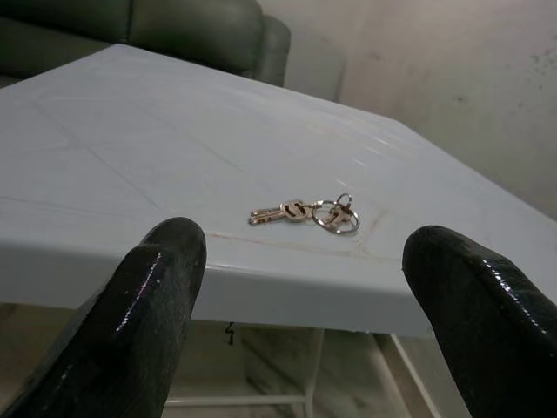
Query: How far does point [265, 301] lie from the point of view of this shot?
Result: 21.4 centimeters.
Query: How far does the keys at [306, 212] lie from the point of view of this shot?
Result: 29.1 centimeters.
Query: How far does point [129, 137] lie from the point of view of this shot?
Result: 32.6 centimeters.
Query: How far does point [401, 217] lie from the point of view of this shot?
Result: 36.6 centimeters.
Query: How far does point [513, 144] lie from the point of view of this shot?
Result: 89.7 centimeters.
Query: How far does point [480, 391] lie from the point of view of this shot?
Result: 7.0 centimeters.
